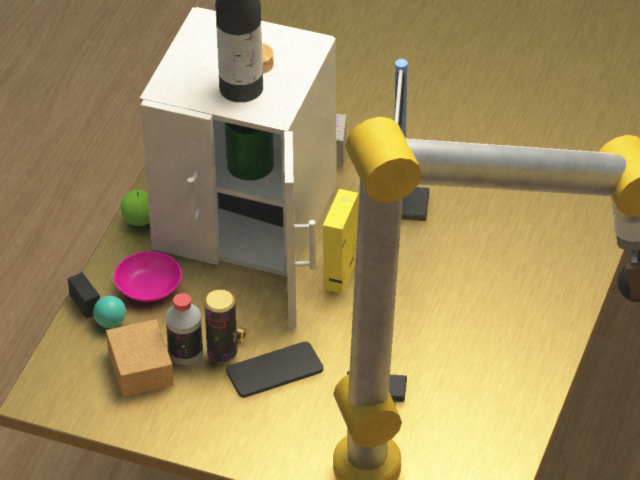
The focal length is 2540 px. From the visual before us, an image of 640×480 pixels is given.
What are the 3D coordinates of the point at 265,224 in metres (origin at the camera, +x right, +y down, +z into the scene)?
(-0.099, -0.028, 4.608)

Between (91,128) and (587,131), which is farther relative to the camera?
(91,128)

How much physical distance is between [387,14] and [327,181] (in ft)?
1.811

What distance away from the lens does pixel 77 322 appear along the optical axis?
445.5cm

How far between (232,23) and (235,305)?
1.581ft

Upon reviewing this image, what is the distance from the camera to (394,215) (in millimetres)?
3771

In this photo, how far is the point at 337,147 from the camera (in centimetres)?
469.5

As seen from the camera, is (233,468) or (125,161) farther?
(125,161)

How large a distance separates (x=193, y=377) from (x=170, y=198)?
33.1 centimetres

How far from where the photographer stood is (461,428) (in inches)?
168.23

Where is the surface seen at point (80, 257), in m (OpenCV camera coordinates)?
(-0.550, 0.040, 5.835)

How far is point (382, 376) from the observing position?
13.169 feet

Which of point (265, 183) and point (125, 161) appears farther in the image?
point (125, 161)

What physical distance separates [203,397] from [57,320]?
320mm

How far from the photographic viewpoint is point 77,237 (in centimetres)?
588.1

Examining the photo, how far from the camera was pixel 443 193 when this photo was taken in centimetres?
467.8

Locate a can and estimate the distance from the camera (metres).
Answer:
(221, 326), 4.315 metres

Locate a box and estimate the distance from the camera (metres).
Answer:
(83, 294), 4.440 metres

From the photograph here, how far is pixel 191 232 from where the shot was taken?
4.512 metres
